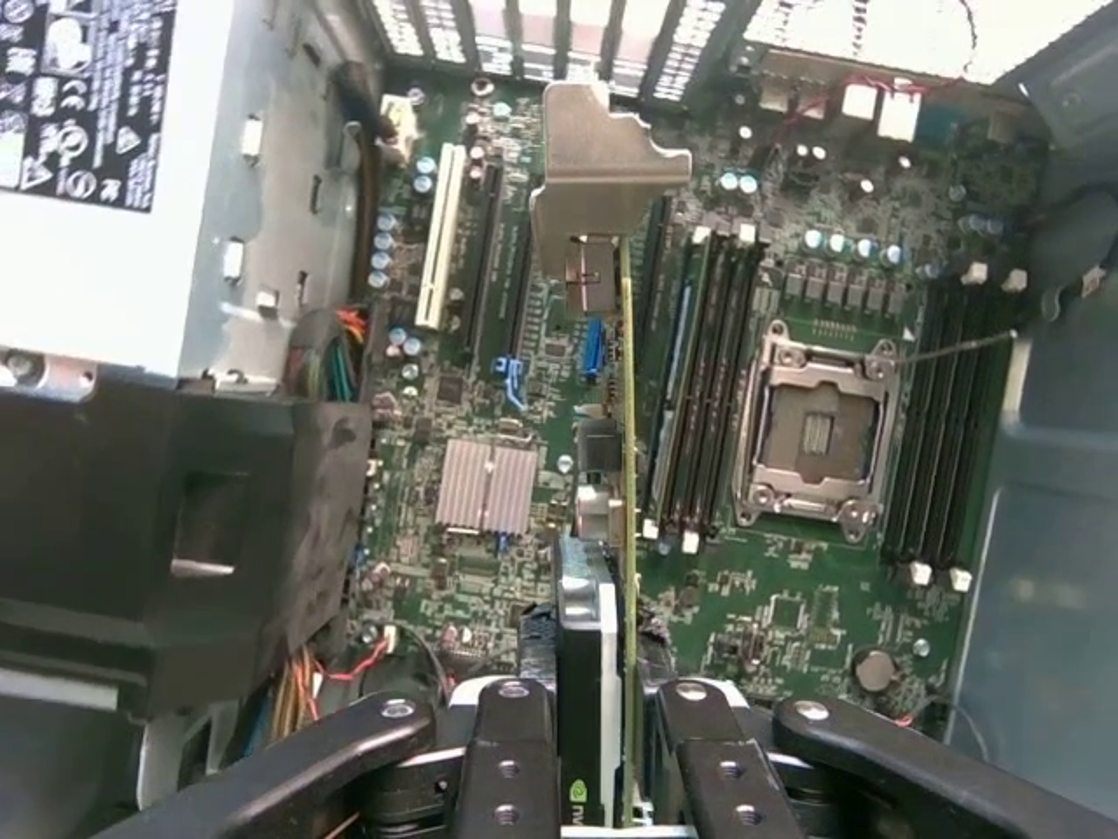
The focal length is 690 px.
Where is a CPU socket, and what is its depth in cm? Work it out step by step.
Pixel: (821, 402)
Edges: (804, 516), (829, 349)
Size in the image = sqrt((829 - 804)^2 + (516 - 349)^2) = 169 px
Physical size ≈ 8.3 cm
Depth = focal length * physical size / size in the image = 690 * 8.3 / 169 = 33.9 cm
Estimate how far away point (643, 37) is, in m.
0.274
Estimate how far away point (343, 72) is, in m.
0.268
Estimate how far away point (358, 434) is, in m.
0.293
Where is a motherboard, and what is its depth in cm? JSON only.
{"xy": [821, 266], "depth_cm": 33.9}
